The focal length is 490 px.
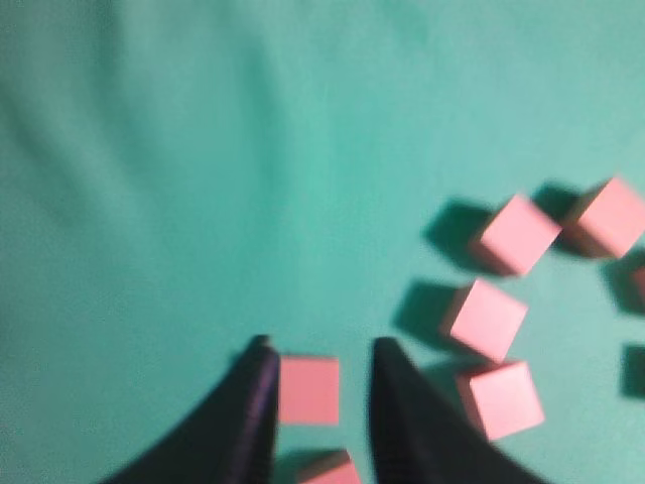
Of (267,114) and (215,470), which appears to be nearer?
(215,470)

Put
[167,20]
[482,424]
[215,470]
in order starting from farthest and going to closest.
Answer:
[167,20] → [482,424] → [215,470]

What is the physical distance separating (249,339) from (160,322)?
0.169 ft

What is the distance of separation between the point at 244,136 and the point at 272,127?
18 mm

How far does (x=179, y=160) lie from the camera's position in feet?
0.978

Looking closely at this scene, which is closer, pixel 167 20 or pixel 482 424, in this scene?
pixel 482 424

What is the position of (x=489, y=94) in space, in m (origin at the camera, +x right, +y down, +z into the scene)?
(0.103, -0.081, 0.311)

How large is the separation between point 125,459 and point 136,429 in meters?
0.016

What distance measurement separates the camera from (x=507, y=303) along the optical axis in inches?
10.23

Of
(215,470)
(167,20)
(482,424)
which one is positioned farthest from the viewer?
(167,20)

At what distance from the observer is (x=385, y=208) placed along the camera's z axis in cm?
29.7

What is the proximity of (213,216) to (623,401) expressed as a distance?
10.18 inches

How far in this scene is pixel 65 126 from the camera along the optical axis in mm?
300

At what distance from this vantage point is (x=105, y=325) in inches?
11.12

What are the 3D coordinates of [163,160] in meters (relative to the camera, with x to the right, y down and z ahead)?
(-0.097, -0.038, 0.298)

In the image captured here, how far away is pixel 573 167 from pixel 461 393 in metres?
0.153

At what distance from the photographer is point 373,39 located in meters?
0.314

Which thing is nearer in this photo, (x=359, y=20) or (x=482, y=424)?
(x=482, y=424)

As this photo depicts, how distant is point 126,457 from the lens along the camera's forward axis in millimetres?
271

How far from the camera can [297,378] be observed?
26.5cm

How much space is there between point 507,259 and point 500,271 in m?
0.025

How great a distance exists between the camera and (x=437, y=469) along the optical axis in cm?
6.8

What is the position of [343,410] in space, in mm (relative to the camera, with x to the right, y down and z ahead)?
(10, 104, 277)
